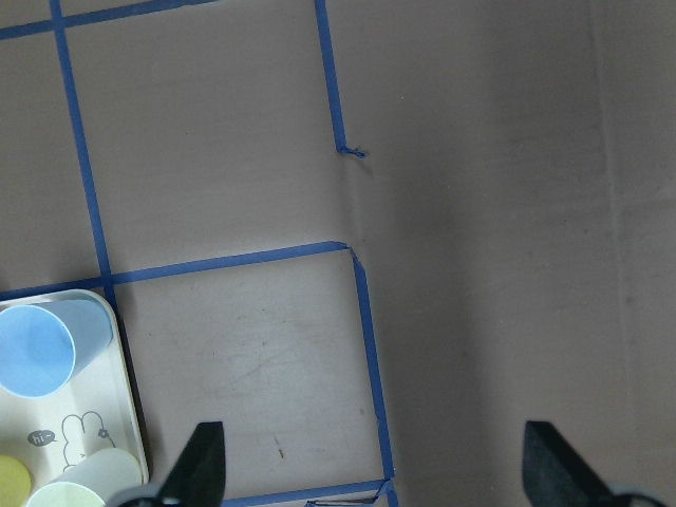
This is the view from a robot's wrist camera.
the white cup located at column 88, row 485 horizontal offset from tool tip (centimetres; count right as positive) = -22.4
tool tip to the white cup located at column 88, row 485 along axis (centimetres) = 22.6
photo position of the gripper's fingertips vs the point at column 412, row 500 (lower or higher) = higher
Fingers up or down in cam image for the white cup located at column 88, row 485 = down
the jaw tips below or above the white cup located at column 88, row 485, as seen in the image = above
